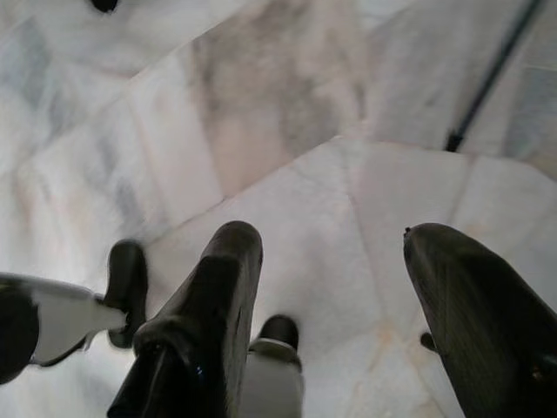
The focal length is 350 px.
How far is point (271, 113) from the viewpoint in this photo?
2.157 ft

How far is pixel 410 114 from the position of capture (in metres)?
0.63

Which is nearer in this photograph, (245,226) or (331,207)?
(245,226)

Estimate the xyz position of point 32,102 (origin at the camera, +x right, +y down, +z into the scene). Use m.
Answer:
(-0.499, -0.214, 0.713)

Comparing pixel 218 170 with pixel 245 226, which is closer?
pixel 245 226

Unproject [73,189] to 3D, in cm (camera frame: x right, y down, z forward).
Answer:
(-40.0, -3.6, 68.6)

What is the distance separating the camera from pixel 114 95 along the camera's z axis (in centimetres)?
69.3

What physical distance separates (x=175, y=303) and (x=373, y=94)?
64.6cm

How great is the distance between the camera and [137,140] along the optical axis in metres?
0.68

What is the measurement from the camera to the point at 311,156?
64.4 cm

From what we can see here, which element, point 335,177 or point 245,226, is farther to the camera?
point 335,177

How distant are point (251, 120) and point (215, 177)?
0.409 ft

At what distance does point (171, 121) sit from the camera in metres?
0.68

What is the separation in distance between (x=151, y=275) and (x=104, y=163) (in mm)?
237

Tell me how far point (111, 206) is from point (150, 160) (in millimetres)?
115

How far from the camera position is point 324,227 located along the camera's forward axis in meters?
0.63

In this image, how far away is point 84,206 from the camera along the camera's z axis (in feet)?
2.23

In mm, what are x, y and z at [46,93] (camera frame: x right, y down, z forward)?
(-470, -231, 711)

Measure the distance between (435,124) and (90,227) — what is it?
66.7cm

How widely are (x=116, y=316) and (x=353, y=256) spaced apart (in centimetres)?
39.5

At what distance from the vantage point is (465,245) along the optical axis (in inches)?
3.08
